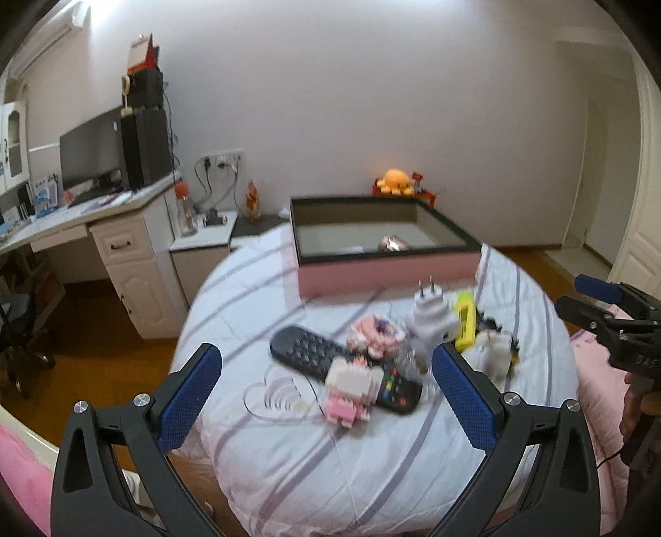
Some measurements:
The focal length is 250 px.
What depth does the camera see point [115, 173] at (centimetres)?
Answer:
96.5 centimetres
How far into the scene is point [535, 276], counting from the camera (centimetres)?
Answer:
167.1 centimetres
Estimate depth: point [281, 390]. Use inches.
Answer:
8.1 inches
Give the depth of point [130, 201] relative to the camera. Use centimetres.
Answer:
72.7 centimetres
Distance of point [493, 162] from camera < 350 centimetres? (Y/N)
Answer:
Y
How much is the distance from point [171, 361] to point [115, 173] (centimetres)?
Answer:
105.4 centimetres
